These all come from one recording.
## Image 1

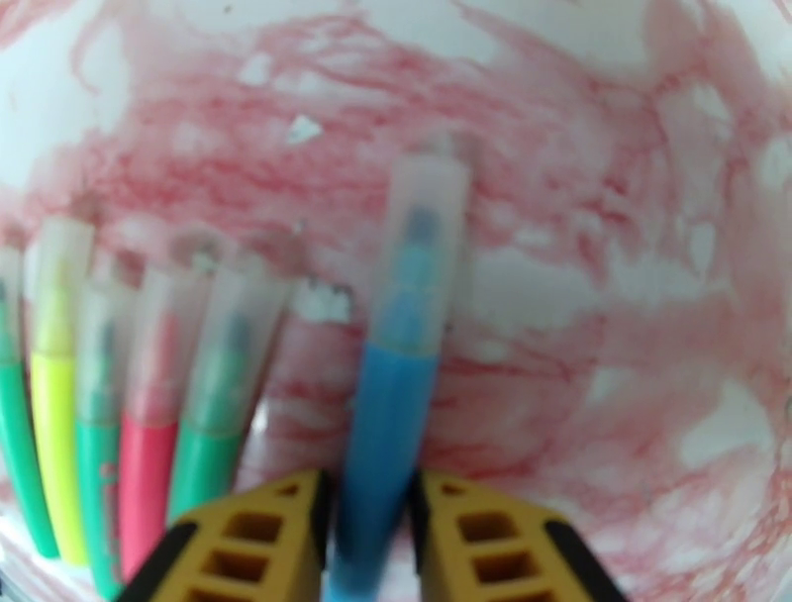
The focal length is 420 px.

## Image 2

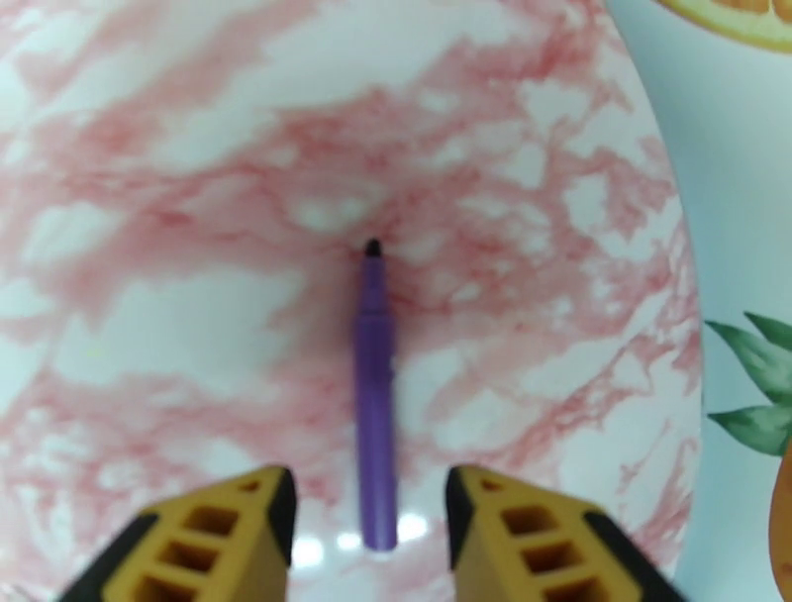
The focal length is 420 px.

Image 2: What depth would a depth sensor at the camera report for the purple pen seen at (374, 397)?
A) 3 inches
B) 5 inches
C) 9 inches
B)
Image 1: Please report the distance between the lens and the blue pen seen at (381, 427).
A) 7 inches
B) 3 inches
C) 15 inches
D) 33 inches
B)
